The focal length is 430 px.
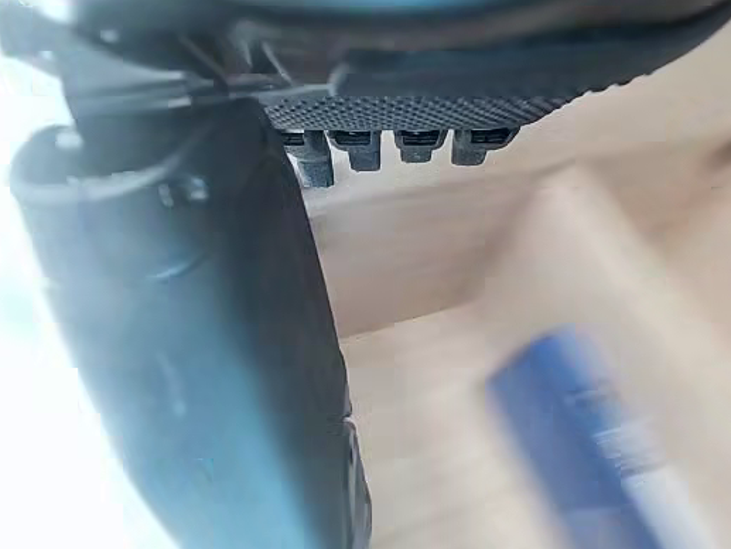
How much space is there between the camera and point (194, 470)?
2.59 inches

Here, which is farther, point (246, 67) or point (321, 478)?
point (321, 478)

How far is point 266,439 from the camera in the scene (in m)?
0.066

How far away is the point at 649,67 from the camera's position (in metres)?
0.060

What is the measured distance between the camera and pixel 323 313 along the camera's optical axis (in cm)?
7.3

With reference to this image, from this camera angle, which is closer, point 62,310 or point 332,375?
point 62,310

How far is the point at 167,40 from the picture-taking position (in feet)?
0.159

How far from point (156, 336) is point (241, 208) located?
0.019 metres

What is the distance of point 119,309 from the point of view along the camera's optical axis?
0.054 m

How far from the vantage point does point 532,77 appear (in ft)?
0.189

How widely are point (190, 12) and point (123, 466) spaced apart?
6.1cm

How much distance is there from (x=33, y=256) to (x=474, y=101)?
61mm

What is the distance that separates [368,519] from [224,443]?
0.165 feet

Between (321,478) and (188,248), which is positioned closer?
(188,248)

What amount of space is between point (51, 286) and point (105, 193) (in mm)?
13

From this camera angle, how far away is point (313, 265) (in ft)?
0.232

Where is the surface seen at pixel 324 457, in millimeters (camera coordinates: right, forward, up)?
(-7, 75, -31)

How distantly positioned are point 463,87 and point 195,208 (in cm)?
3.9

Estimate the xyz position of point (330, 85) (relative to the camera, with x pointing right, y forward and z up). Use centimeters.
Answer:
(-0.5, 5.8, 2.6)

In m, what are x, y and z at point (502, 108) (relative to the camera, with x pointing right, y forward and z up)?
(0.023, 0.068, 0.028)

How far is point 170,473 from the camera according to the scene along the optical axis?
0.217 ft
